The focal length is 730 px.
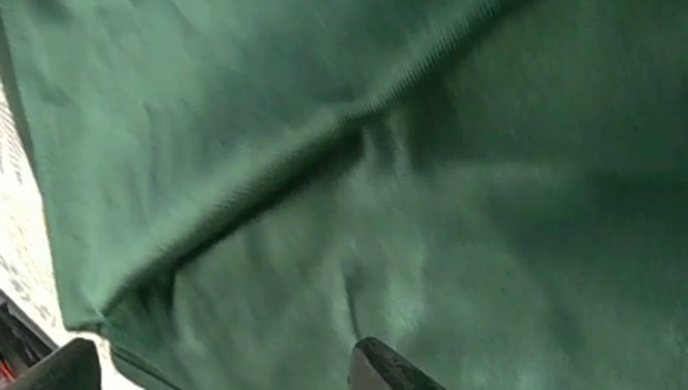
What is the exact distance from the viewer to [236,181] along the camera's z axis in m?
0.187

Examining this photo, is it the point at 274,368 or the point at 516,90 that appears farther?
the point at 274,368

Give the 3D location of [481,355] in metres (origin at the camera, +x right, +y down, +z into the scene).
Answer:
(0.029, 0.035, 0.161)

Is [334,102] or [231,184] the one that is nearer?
[334,102]

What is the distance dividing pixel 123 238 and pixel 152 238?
19mm

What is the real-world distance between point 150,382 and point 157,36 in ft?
0.552

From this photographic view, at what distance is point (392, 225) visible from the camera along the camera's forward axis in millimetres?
164

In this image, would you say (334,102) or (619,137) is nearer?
(619,137)

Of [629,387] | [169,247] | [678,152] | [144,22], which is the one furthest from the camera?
[169,247]

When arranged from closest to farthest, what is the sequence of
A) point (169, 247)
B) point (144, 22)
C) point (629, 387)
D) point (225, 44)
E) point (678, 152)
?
1. point (678, 152)
2. point (629, 387)
3. point (225, 44)
4. point (144, 22)
5. point (169, 247)

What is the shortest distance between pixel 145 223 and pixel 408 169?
4.22 inches

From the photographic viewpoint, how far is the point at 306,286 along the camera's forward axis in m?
0.199

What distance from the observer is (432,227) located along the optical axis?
0.156 m

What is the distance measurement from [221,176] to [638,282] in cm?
10.5

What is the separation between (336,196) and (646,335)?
7.3cm

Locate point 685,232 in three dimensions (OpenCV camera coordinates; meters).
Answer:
(0.050, 0.006, 0.118)

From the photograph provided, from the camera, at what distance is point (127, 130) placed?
221mm

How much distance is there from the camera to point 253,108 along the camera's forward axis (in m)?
0.176

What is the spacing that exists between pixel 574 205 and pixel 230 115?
0.288 ft

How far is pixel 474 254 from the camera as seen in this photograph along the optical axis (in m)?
0.152

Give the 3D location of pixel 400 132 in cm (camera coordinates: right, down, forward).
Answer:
(1.0, -1.2, 15.1)

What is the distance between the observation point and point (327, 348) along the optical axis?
20.5 cm

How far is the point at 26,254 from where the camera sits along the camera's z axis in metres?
0.397
